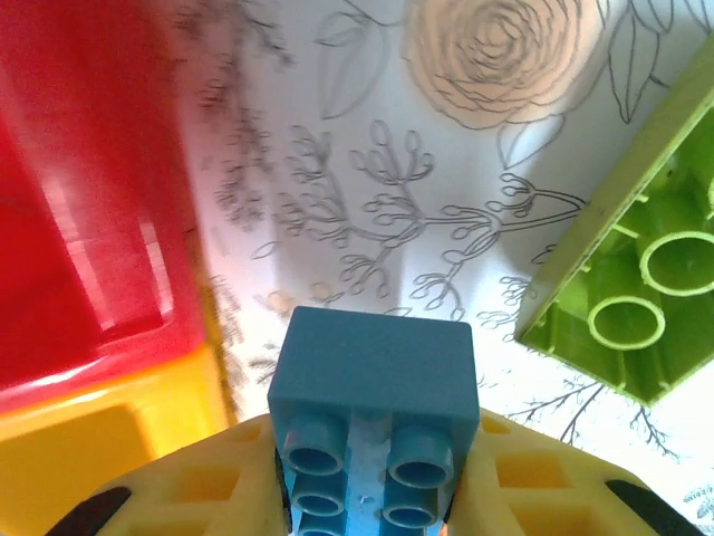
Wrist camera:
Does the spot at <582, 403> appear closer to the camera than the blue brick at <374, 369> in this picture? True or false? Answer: false
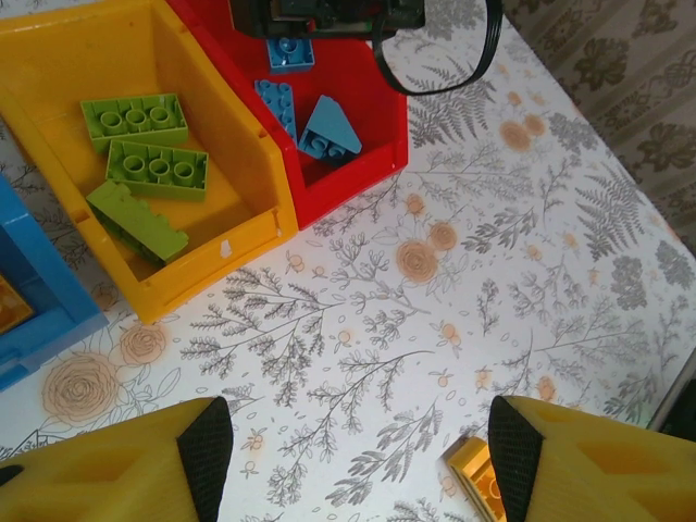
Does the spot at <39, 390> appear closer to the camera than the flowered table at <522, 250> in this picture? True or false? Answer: true
